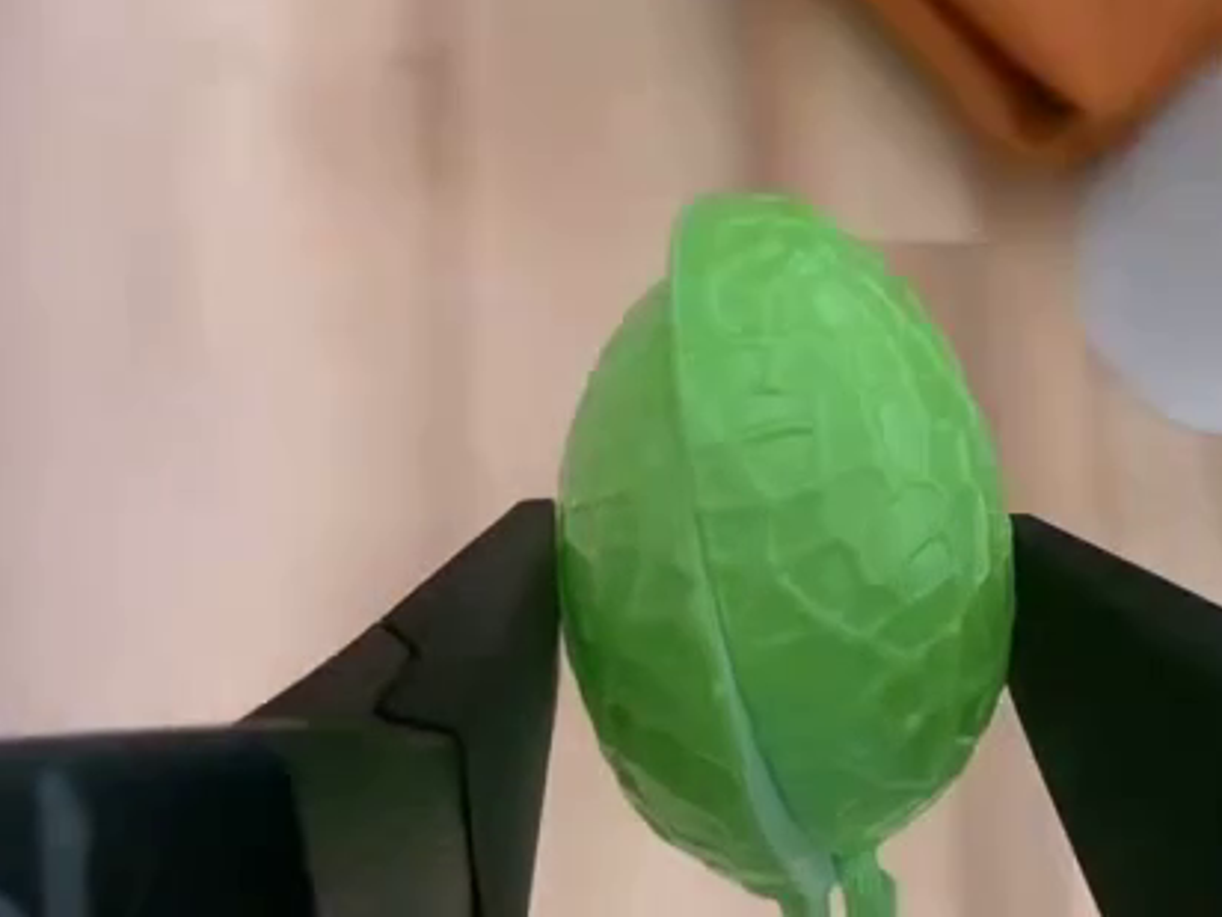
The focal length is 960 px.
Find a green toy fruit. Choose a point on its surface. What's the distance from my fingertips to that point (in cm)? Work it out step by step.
Where the fingertips would meet: pixel (778, 555), depth ≈ 10.9 cm
Green toy fruit: pixel (784, 547), depth ≈ 8.8 cm
Forward = object depth − fingertip depth = 8.8 − 10.9 = -2.1 cm
Right of the fingertips ≈ -0.1 cm
Down from the fingertips ≈ -0.4 cm
Straight-line distance = √(forward² + right² + down²) = √((-2.1)² + (-0.1)² + (-0.4)²) = 2.1 cm
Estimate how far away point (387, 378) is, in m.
0.223
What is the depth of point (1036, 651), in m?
0.095
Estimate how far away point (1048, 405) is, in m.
0.251
